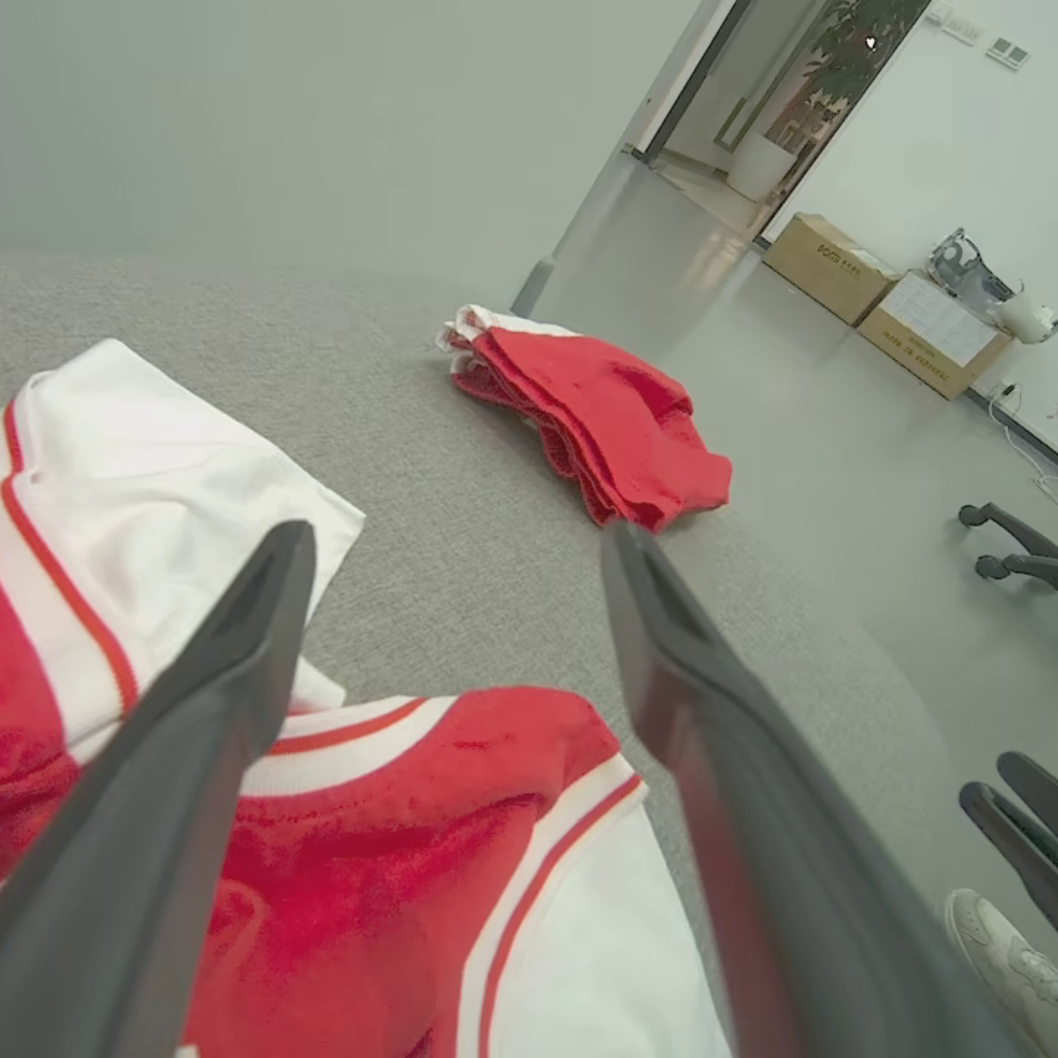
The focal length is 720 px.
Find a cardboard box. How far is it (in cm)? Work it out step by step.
Pixel: (817, 259)
Endpoints: (782, 232), (877, 302)
Span in pixels = √((877 − 782)² + (302 − 232)²) = 118 px
Real span ≈ 52.4 cm
Depth = focal length × real span / span in pixels = 720 × 52.4 / 118 = 319.7 cm
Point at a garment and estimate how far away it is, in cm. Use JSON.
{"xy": [607, 409], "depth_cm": 38.1}
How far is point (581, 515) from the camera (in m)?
0.37
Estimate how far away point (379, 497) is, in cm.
29.8
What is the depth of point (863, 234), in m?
3.34
